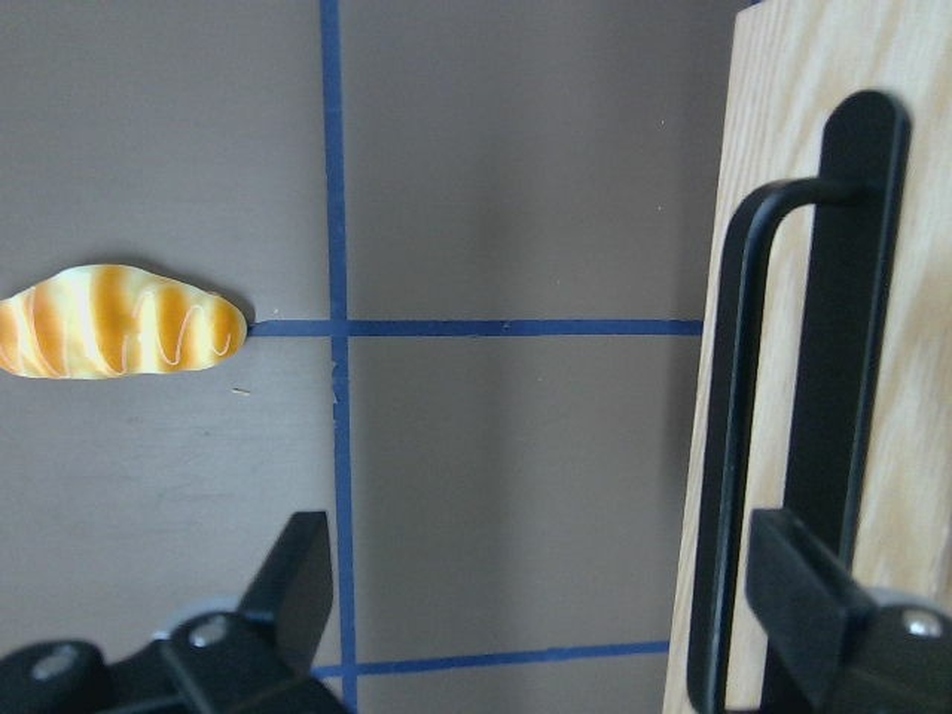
Operator: I need to line up with the handle at <854, 192>. How far sideways in cm? Number only. Use signs: + is right.
Robot: 9.4
Operator: Distance the end effector must still advance to come level with the handle at <854, 192> in cm? Number only.
Robot: 6.2
